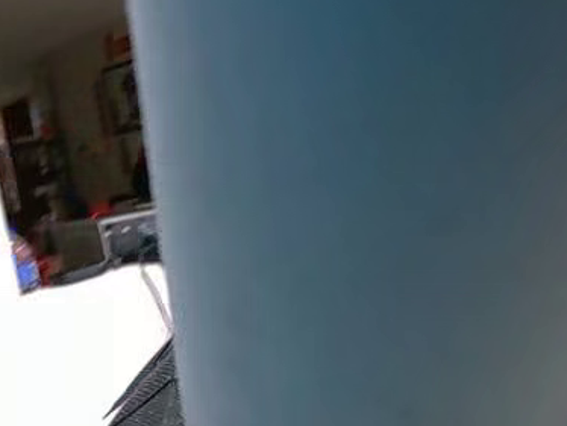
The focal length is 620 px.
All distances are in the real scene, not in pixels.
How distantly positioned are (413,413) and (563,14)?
0.114ft

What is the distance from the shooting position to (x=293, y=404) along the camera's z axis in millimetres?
56

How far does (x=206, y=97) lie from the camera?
5.2 centimetres

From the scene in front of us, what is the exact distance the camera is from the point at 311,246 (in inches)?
1.99

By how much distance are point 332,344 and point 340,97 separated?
0.021m

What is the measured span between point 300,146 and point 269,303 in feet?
0.047

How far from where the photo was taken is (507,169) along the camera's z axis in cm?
4.6

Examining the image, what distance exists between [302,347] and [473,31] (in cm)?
2.9

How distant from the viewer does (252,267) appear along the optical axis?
5.3 cm

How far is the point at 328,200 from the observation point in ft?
0.162

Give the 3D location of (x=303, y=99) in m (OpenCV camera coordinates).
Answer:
(0.002, -0.009, 0.047)

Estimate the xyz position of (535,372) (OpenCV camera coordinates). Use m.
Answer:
(0.022, 0.014, 0.051)

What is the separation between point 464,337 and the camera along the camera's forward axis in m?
0.050

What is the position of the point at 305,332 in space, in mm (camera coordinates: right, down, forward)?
(2, 10, 53)

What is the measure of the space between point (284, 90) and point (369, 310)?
1.9 centimetres

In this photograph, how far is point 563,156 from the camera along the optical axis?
4.6 cm

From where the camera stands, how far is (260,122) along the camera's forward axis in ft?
0.163
